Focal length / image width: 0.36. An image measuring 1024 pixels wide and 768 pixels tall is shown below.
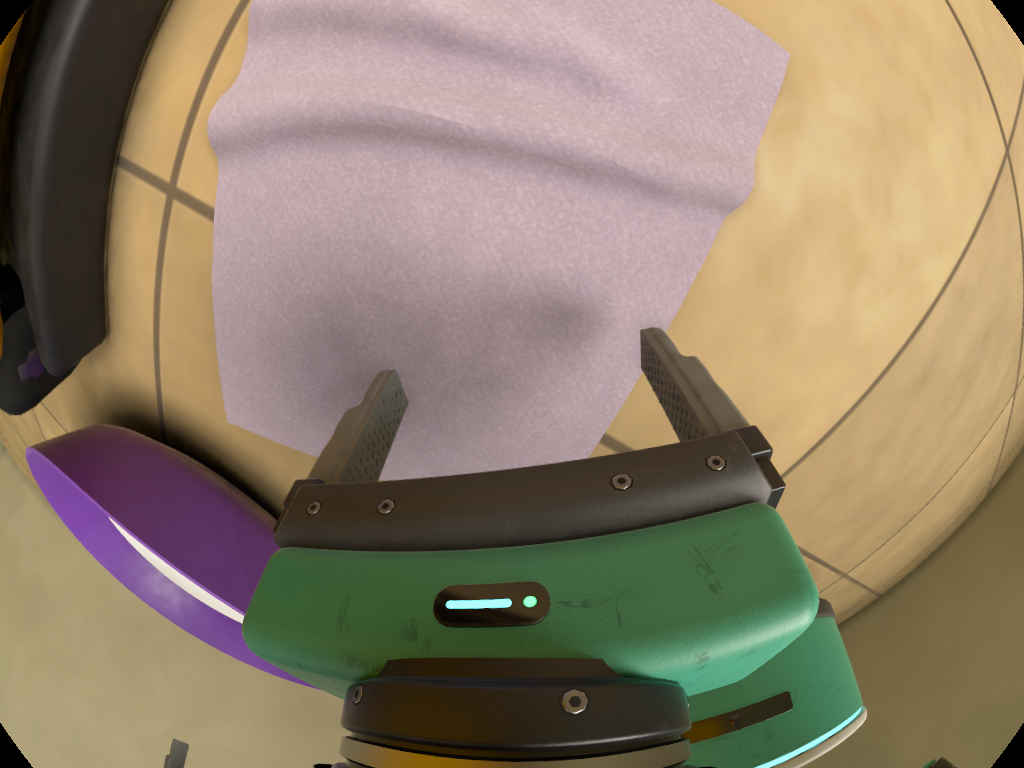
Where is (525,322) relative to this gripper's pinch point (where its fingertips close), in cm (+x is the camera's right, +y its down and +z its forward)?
(0.4, -2.5, 3.1)

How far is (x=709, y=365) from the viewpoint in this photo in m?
0.207

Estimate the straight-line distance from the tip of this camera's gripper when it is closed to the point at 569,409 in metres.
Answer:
0.073

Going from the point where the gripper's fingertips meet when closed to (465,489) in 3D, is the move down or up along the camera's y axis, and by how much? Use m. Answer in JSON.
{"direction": "down", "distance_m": 0.030}

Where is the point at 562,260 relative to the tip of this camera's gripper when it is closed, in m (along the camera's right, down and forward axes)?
(0.022, -0.054, 0.011)

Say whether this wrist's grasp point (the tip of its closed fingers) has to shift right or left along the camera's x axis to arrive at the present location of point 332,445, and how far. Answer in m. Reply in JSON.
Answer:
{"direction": "left", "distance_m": 0.067}

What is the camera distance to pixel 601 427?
0.232 meters

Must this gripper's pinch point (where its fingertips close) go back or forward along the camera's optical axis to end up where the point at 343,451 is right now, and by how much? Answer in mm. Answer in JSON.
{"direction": "back", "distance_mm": 48}

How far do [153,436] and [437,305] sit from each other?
37.4cm

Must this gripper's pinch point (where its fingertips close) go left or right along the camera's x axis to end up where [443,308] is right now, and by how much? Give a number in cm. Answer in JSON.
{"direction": "left", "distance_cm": 3.9}

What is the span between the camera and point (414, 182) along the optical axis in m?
0.155

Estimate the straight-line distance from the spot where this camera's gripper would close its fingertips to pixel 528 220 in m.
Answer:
0.071

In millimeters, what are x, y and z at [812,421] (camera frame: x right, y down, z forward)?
(244, 30, 230)

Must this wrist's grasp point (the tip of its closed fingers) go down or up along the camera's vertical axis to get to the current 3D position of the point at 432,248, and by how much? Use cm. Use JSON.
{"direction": "up", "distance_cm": 6.0}

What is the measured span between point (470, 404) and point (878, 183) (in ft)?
1.027

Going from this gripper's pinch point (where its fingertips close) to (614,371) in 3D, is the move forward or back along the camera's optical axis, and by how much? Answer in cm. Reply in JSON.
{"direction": "forward", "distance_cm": 4.5}

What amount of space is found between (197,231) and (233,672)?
1769mm

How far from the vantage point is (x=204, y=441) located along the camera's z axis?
0.261 metres

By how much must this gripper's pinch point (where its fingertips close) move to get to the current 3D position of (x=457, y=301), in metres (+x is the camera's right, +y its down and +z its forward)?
(-0.031, -0.036, 0.024)

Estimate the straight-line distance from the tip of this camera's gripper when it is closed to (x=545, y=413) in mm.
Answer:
70
